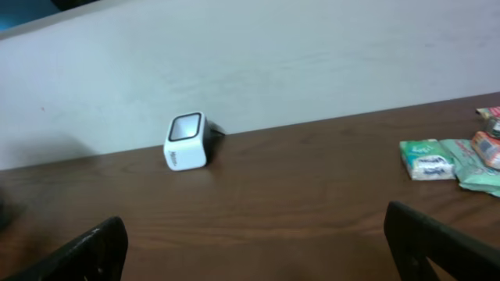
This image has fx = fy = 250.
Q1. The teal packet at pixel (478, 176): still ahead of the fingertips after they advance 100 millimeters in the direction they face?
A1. Yes.

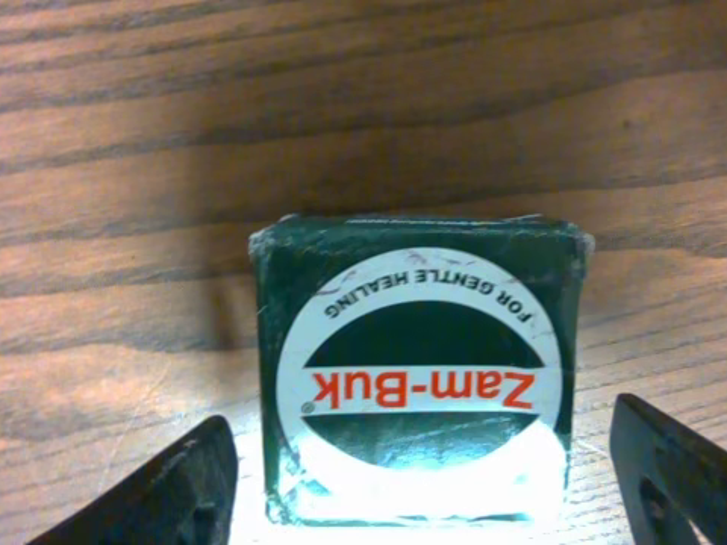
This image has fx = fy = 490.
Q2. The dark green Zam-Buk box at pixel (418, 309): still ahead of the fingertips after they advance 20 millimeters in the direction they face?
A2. No.

